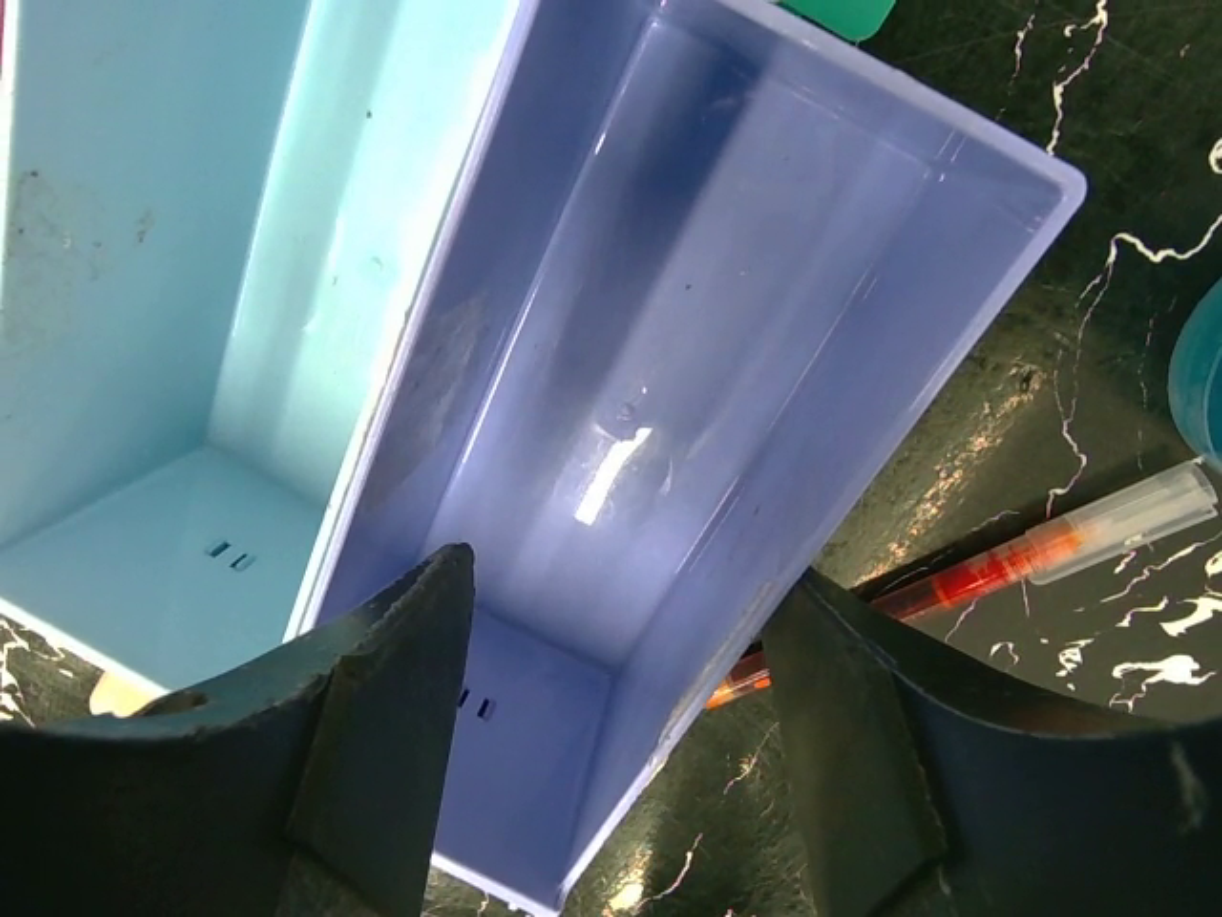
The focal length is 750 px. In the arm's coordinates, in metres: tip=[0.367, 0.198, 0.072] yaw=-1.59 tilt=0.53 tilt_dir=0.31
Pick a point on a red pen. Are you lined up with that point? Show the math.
Red pen: pixel (1003, 558)
Going straight down, the gripper lands at: (649, 469)
Offset right in the picture ≈ 0.092 m
Offset up in the picture ≈ -0.020 m
Picture right, in the arm's axes = (cos(yaw), sin(yaw)) = (cos(-1.59), sin(-1.59)) = (-0.019, -1.000)
Picture up, in the arm's axes = (-sin(yaw), cos(yaw)) = (1.000, -0.019)
Move = offset right × picture right + offset up × picture up = 0.092 × (-0.019, -1.000) + (-0.020) × (1.000, -0.019) = (-0.022, -0.092) m
New position = tip + move = (0.367, 0.198) + (-0.022, -0.092) = (0.345, 0.106) m
Distance to move = √((-0.022)² + (-0.092)²) = 0.095 m
Lined up (within 0.02 m)? 0.095 ≥ 0.02, so no
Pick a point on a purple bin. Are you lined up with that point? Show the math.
Purple bin: pixel (764, 342)
Going straight down, the gripper lands at: (649, 469)
Offset right in the picture ≈ 0.028 m
Offset up in the picture ≈ 0.035 m
Picture right, in the arm's axes = (cos(yaw), sin(yaw)) = (cos(-1.59), sin(-1.59)) = (-0.019, -1.000)
Picture up, in the arm's axes = (-sin(yaw), cos(yaw)) = (1.000, -0.019)
Move = offset right × picture right + offset up × picture up = 0.028 × (-0.019, -1.000) + 0.035 × (1.000, -0.019) = (0.034, -0.029) m
New position = tip + move = (0.367, 0.198) + (0.034, -0.029) = (0.401, 0.169) m
Distance to move = √(0.034² + (-0.029)²) = 0.045 m
Lined up (within 0.02 m)? 0.045 ≥ 0.02, so no
